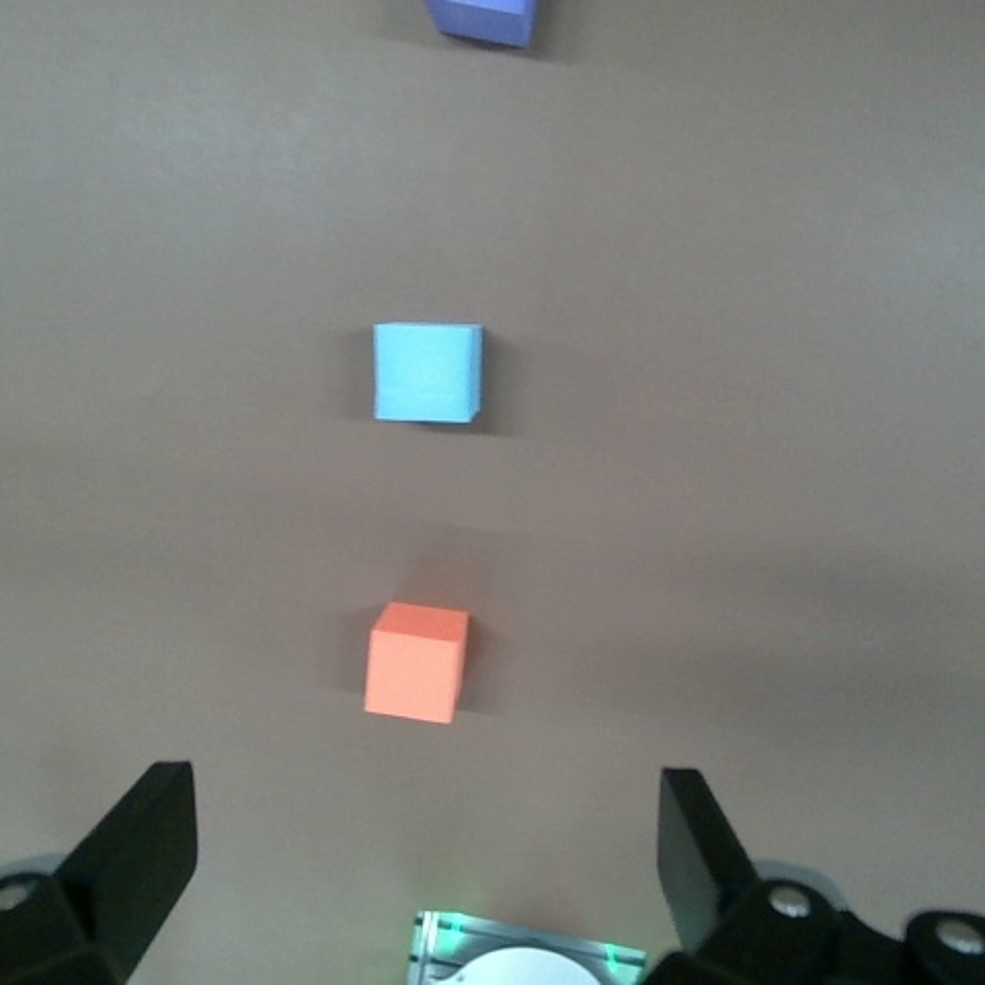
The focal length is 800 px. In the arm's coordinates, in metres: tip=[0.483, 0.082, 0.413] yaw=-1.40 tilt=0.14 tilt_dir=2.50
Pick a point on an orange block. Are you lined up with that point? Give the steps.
Orange block: at (417, 661)
Where the gripper would land: (523, 457)
Offset right in the picture ≈ -0.072 m
Offset up in the picture ≈ -0.136 m
Picture right, in the arm's axes = (cos(yaw), sin(yaw)) = (cos(-1.40), sin(-1.40)) = (0.170, -0.985)
Picture up, in the arm's axes = (-sin(yaw), cos(yaw)) = (0.985, 0.170)
Move = offset right × picture right + offset up × picture up = -0.072 × (0.170, -0.985) + (-0.136) × (0.985, 0.170) = (-0.146, 0.048) m
New position = tip + move = (0.483, 0.082) + (-0.146, 0.048) = (0.337, 0.130) m
Length of the move = √((-0.146)² + 0.048²) = 0.154 m
Lined up (within 0.02 m)? 0.154 ≥ 0.02, so no
